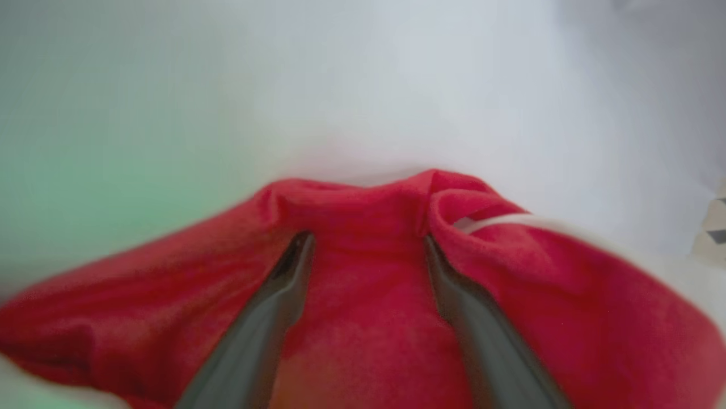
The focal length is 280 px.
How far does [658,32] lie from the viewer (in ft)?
0.491
